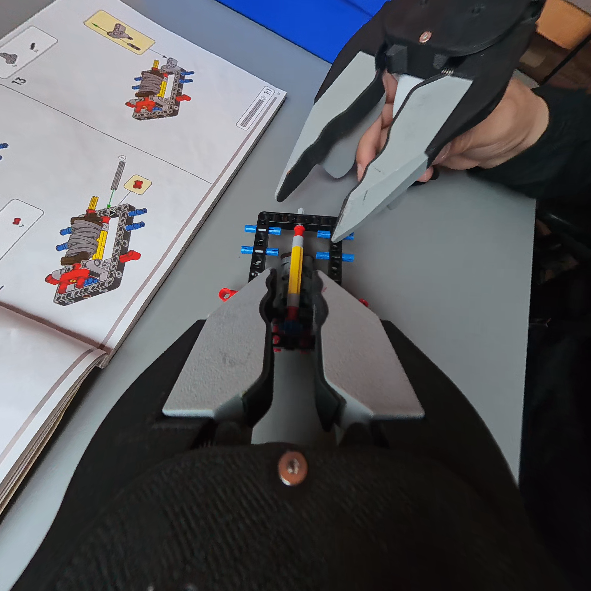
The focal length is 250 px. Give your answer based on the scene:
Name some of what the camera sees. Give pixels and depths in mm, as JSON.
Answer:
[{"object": "black frame assembly", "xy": [261, 240], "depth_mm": 160}]

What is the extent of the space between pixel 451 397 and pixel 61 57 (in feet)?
1.08

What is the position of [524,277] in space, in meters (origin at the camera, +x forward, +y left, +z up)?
(0.235, -0.217, 0.017)

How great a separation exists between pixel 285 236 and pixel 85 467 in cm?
15.8

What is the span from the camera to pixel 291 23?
0.829 ft

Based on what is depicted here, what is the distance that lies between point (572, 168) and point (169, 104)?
1.192ft

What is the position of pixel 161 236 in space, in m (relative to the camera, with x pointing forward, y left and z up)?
(0.164, 0.089, 0.039)

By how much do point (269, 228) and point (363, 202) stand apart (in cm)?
6.0

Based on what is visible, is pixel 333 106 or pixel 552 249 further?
pixel 552 249

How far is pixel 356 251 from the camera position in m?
0.20

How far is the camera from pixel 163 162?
0.597ft

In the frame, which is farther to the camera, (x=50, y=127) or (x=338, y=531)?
(x=50, y=127)

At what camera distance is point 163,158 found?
0.601 feet

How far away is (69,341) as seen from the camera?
0.13 meters

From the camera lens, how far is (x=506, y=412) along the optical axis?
185mm

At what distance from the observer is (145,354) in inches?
5.69

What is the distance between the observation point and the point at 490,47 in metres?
0.12

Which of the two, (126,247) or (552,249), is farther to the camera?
(552,249)
